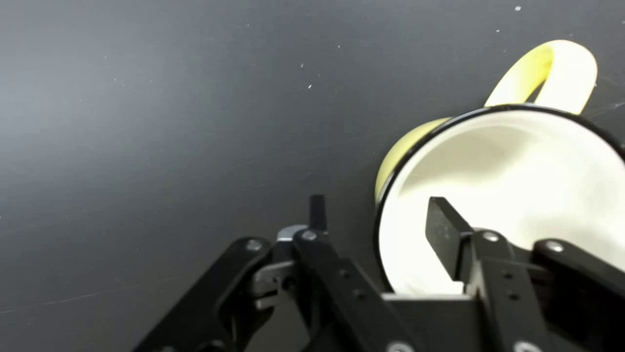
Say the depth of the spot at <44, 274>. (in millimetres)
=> 255 millimetres
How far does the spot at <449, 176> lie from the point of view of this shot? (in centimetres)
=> 19.5 centimetres
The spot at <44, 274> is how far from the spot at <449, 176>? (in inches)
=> 11.1 inches
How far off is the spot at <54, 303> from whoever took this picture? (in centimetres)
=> 25.9 centimetres
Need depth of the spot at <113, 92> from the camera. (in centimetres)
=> 22.9 centimetres
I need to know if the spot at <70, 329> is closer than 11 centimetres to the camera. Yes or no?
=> no
